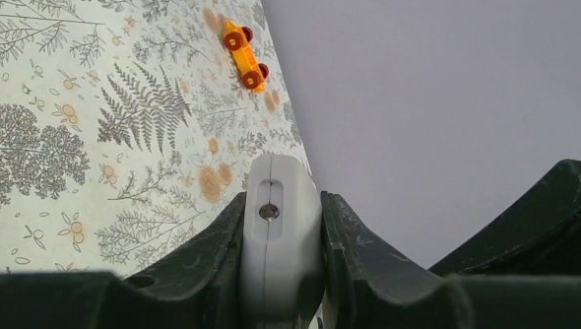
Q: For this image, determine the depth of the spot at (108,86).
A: 40cm, roughly.
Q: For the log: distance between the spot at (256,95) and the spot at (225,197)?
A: The distance is about 24cm.
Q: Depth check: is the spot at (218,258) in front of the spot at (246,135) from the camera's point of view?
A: Yes.
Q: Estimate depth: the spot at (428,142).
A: Approximately 79cm.
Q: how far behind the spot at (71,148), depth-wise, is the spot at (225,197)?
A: My estimate is 19cm.
